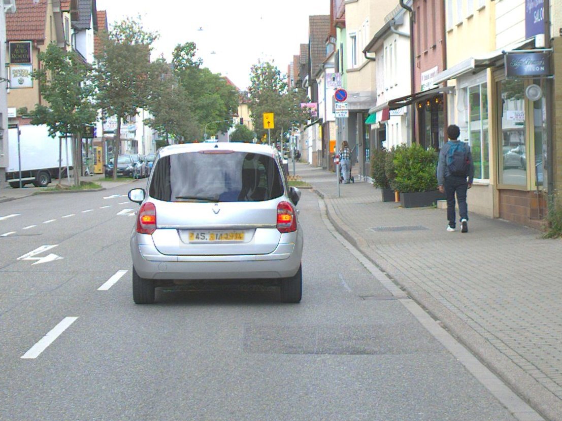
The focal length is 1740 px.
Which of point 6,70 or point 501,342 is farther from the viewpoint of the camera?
point 6,70

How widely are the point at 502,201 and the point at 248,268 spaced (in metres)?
17.7

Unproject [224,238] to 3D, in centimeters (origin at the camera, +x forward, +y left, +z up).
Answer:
(1598, 52, -25)

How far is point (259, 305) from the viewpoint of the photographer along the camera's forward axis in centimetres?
1737

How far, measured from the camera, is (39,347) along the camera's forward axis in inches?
544

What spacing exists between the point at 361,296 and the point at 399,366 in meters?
5.87

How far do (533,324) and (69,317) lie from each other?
4.40 meters

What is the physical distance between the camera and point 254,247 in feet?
52.8

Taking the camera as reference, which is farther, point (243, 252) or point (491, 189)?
point (491, 189)

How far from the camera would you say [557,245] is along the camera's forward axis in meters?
25.1

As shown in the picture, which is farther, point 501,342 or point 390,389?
point 501,342

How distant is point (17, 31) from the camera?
76431 mm

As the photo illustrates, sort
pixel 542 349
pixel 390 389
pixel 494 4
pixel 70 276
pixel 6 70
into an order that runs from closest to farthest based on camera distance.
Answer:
pixel 390 389, pixel 542 349, pixel 70 276, pixel 494 4, pixel 6 70

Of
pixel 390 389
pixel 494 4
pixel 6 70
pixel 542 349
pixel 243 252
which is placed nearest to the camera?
pixel 390 389

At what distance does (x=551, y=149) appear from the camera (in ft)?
93.1

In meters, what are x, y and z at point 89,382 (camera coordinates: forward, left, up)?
(11.80, 1.30, -1.16)

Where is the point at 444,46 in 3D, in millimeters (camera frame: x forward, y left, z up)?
(43997, -4152, 4111)

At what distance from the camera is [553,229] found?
90.7ft

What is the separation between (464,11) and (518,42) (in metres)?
7.63

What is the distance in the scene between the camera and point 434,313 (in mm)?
16489

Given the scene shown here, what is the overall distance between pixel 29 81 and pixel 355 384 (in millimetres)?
67467

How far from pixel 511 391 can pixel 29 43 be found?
68.1 meters

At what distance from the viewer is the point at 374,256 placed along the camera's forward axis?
2515cm
